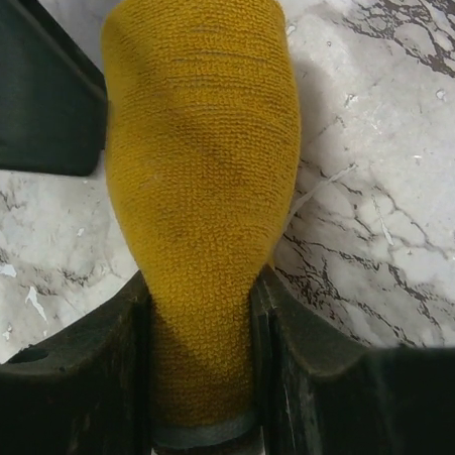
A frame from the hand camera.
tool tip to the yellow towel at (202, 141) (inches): 2.0
